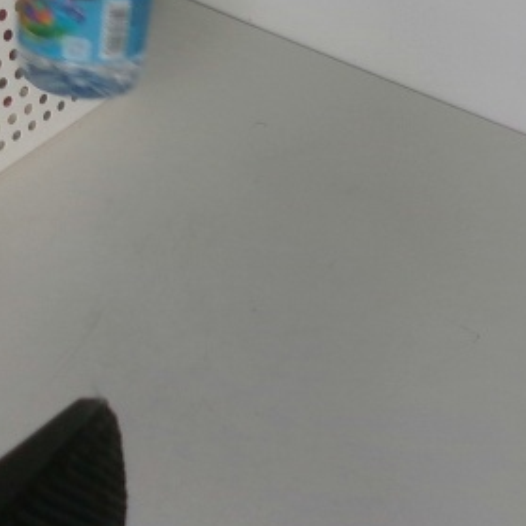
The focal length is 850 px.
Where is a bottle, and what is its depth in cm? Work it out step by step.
Pixel: (82, 32)
Edges: (19, 29), (144, 47)
Size in the image = √((144 - 19)² + (47 - 29)²) = 126 px
Real size ≈ 6.0 cm
Distance = focal length × real size / size in the image = 850 × 6.0 / 126 = 40.5 cm
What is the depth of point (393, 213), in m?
0.635
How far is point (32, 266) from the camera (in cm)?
59.9
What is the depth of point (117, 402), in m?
0.517
